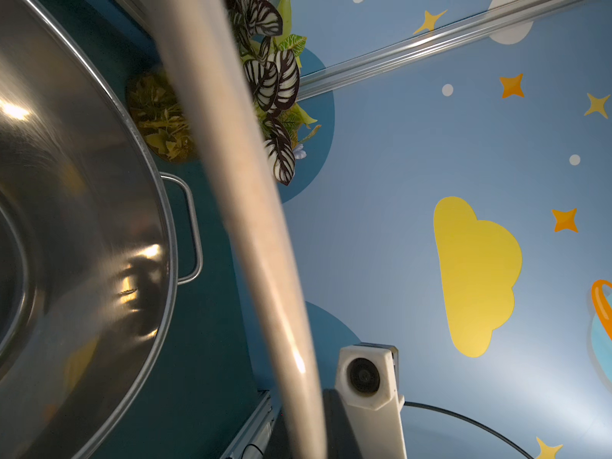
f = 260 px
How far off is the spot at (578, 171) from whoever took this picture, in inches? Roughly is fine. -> 21 in.
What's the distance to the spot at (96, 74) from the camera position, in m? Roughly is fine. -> 0.19 m.
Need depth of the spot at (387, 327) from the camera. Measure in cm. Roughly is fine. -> 59 cm.
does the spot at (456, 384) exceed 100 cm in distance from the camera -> No.
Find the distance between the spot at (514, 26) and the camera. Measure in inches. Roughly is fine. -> 22 in.
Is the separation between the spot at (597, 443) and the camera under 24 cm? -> No.
